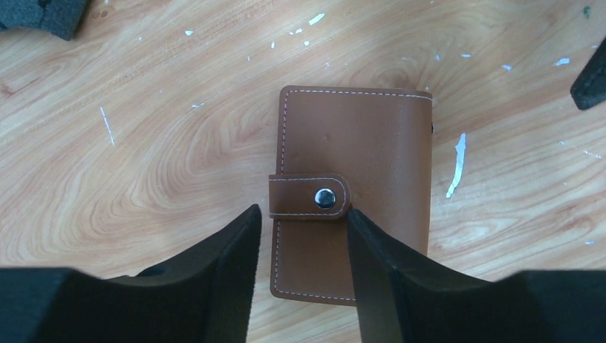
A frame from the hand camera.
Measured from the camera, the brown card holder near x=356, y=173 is 14.8 cm away.
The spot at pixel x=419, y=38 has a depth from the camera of 16.4 cm.
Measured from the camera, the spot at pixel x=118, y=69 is 18.2 cm away.
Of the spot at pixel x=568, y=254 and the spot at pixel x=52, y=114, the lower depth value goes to the spot at pixel x=568, y=254.
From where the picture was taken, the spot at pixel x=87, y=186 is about 18.8 cm away.
